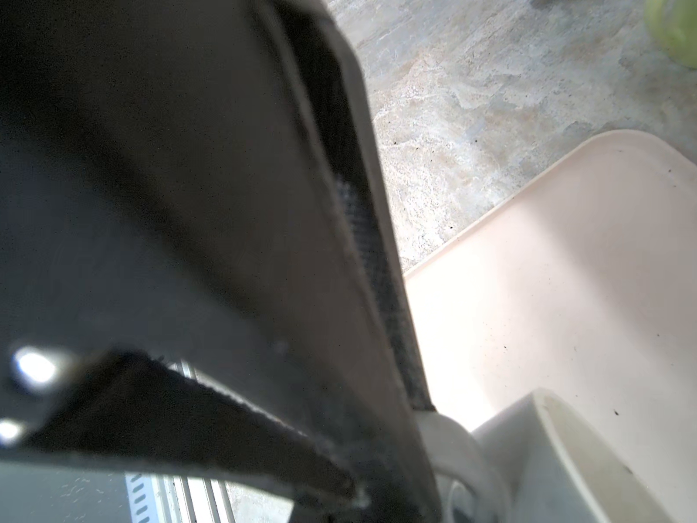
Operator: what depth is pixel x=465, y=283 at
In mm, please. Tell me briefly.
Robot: Somewhere near 262 millimeters.
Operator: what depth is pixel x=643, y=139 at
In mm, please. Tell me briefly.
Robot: Somewhere near 244 millimeters.
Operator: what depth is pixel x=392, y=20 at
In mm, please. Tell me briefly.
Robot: Somewhere near 372 millimeters.
